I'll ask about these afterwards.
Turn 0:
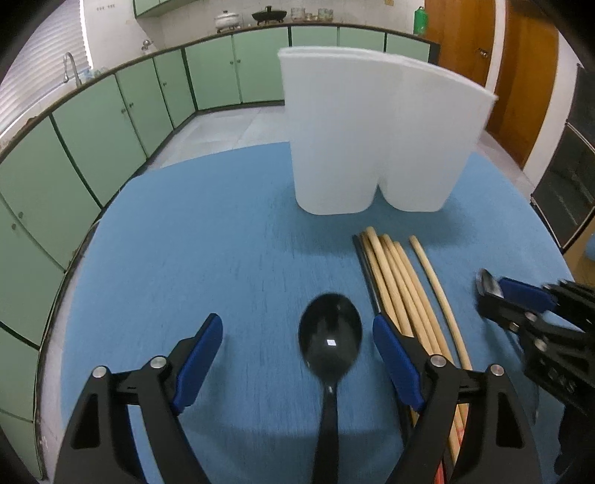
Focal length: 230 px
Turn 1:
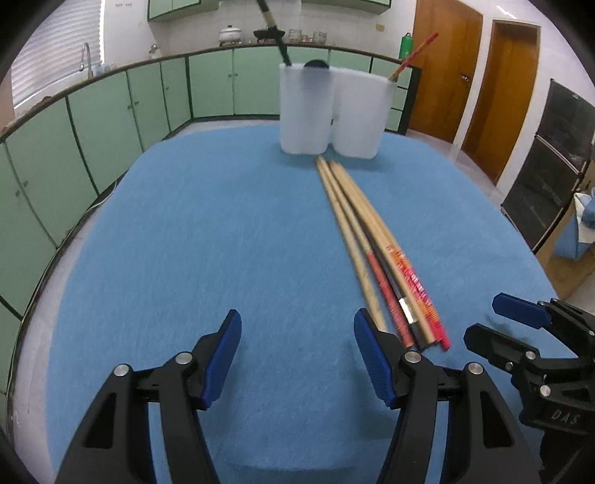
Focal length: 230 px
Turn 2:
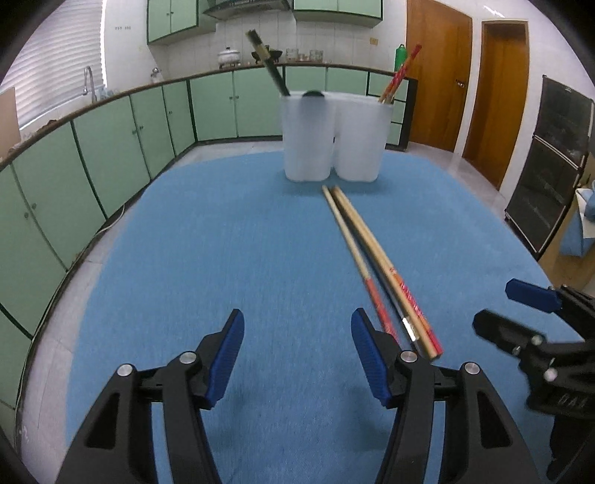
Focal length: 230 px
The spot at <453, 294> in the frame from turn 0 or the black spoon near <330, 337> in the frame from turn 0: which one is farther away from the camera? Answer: The spot at <453, 294> in the frame from turn 0 is the farther one.
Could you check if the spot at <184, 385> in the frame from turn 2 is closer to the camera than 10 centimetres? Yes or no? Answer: yes
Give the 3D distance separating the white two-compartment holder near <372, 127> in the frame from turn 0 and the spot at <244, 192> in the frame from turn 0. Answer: Roughly 13.4 centimetres in a straight line.
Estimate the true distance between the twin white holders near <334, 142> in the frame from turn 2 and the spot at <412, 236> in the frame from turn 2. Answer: Roughly 16.3 centimetres in a straight line.
